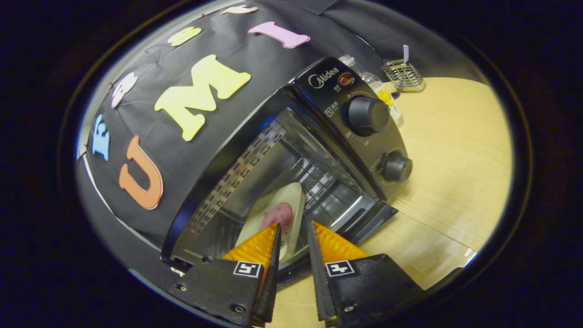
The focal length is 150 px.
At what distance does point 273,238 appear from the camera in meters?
0.107

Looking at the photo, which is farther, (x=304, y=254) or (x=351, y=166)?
(x=304, y=254)

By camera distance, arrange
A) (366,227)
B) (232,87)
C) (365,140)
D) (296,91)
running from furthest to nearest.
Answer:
(232,87) → (366,227) → (365,140) → (296,91)

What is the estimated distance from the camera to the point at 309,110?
0.093 m

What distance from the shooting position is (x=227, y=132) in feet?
1.570

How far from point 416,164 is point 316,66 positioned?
0.688ft

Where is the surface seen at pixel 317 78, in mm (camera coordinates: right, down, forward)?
(17, -70, 84)

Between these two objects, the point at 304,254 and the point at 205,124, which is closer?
the point at 304,254

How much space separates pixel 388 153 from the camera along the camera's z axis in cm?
12.3

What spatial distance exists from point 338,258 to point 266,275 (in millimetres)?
47

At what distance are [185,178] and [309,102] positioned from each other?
0.564 meters

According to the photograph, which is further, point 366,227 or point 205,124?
point 205,124

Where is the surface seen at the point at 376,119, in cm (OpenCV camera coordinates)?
(6.1, -4.0, 8.9)

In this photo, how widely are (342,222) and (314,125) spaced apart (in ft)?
0.441

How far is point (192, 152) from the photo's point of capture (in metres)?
0.451

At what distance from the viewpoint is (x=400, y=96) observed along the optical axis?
0.287 m

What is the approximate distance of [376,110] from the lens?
0.086 metres

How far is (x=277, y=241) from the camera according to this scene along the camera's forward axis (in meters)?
0.103

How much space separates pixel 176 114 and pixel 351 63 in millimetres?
596

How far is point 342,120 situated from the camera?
99mm

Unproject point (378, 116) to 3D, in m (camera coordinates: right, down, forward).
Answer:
(0.064, -0.042, 0.089)

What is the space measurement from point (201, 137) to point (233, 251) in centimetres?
51.0

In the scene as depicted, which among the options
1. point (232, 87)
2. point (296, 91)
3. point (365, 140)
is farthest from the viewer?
point (232, 87)
